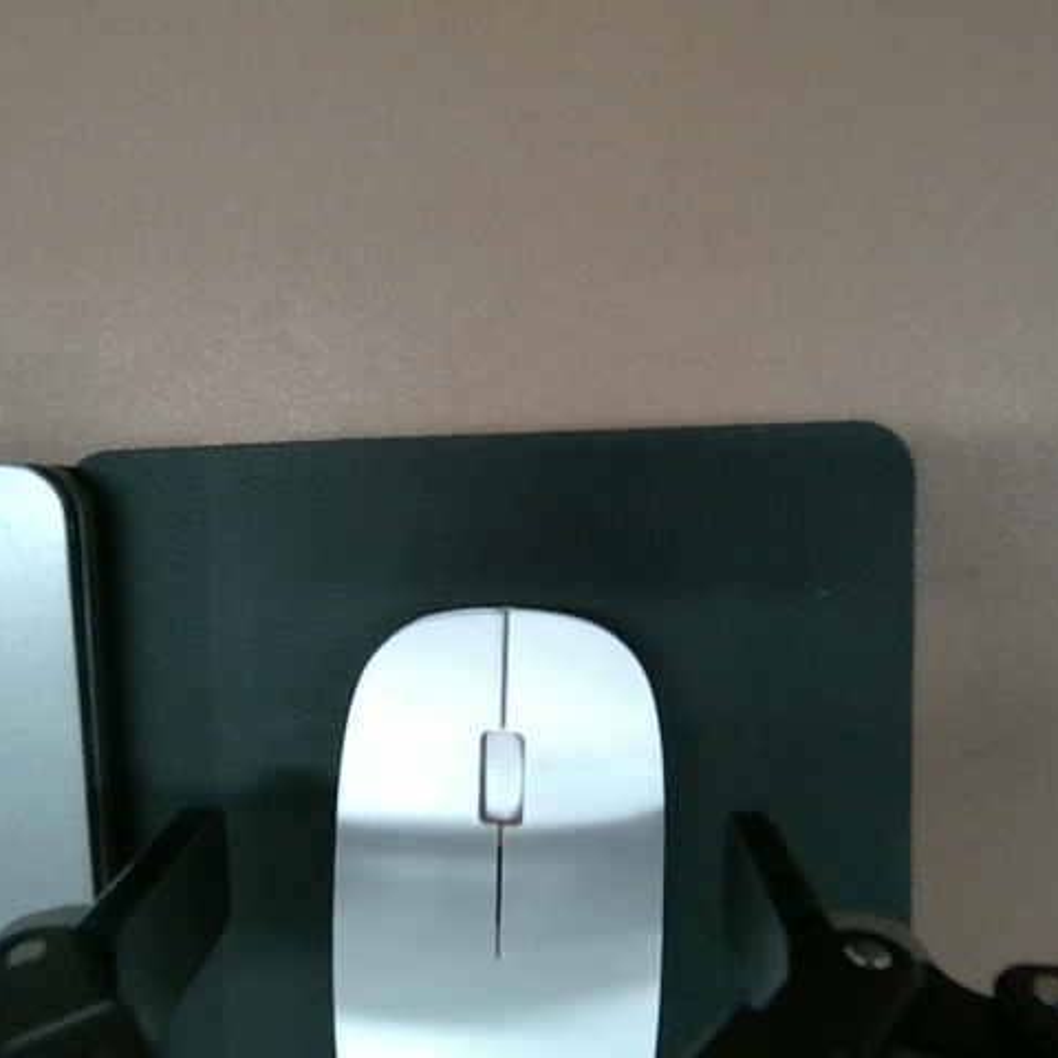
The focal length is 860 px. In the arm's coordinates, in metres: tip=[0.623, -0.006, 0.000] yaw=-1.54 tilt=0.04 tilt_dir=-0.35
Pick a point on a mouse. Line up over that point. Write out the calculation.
Mouse: pixel (501, 783)
Where the gripper would land: (475, 861)
Offset right in the image ≈ 0.006 m
Offset up in the image ≈ 0.020 m
Image right, in the arm's axes = (cos(yaw), sin(yaw)) = (cos(-1.54), sin(-1.54)) = (0.031, -1.000)
Image up, in the arm's axes = (-sin(yaw), cos(yaw)) = (1.000, 0.031)
Move = offset right × image right + offset up × image up = 0.006 × (0.031, -1.000) + 0.020 × (1.000, 0.031) = (0.020, -0.005) m
Goal = tip + move = (0.623, -0.006) + (0.020, -0.005) = (0.643, -0.011) m
Distance to move = √(0.020² + (-0.005)²) = 0.021 m
Lined up already (within 0.02 m)? 0.021 ≥ 0.02, so no
